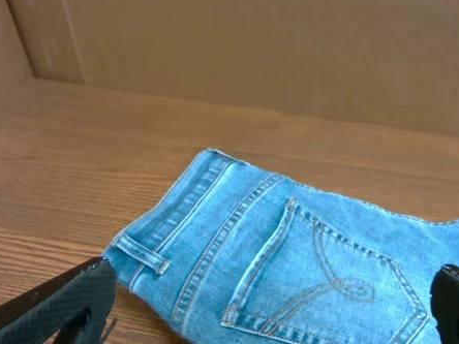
The pocket at [324, 291] sits 27.1 cm from the camera.
Looking through the wrist camera, the vertical separation between the gripper's forward line and the pocket at [324, 291] is 14.4 cm down.
The denim at [265, 260] lies roughly 19.2 cm from the fingertips.
With respect to the fingers, the pocket at [324, 291] is located on the right.
